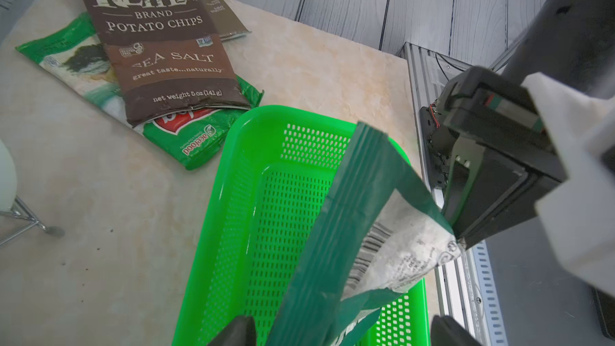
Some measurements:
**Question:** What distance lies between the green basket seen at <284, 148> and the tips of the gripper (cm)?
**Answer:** 30 cm.

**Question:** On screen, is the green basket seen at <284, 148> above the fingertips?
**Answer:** Yes.

